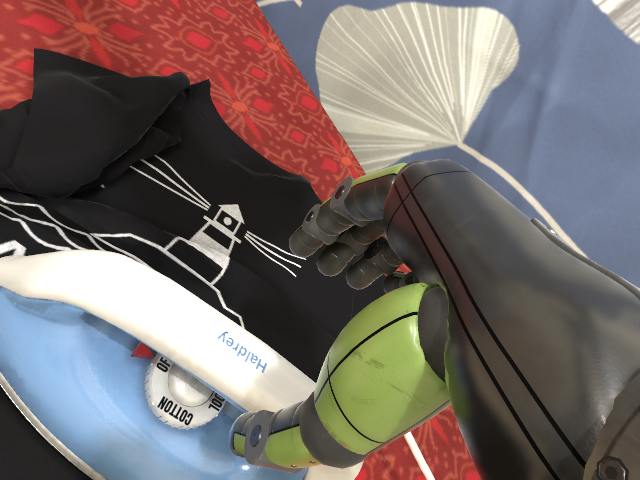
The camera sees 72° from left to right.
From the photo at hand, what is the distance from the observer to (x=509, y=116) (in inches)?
21.52

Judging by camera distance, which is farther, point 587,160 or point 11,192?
point 587,160

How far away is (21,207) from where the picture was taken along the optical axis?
0.961 feet

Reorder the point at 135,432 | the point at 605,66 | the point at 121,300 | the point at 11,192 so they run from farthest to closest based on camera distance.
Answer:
the point at 605,66, the point at 11,192, the point at 135,432, the point at 121,300

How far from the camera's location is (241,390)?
0.719ft

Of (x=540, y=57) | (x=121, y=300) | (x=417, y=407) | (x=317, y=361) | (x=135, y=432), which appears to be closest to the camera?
(x=417, y=407)

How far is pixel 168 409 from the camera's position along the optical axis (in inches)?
9.62

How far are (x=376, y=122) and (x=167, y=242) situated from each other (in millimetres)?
409

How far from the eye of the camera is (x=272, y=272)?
0.42 metres

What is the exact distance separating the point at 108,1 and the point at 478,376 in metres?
0.53

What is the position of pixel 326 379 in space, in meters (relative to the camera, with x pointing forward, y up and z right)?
(0.112, -0.035, 0.002)

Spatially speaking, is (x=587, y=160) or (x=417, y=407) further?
(x=587, y=160)

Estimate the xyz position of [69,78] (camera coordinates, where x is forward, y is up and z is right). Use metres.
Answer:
(0.353, 0.129, -0.200)

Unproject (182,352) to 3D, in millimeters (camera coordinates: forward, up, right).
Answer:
(211, -54, -65)

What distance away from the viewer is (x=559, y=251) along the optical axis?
9.2 cm

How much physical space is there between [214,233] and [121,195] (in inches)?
3.28

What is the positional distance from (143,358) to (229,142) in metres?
0.28

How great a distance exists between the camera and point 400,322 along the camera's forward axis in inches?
3.85

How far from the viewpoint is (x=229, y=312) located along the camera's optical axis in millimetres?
372

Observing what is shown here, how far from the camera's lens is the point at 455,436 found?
485mm

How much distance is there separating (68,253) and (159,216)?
5.98 inches

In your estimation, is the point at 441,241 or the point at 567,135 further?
the point at 567,135

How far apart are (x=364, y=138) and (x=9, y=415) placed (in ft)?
1.80
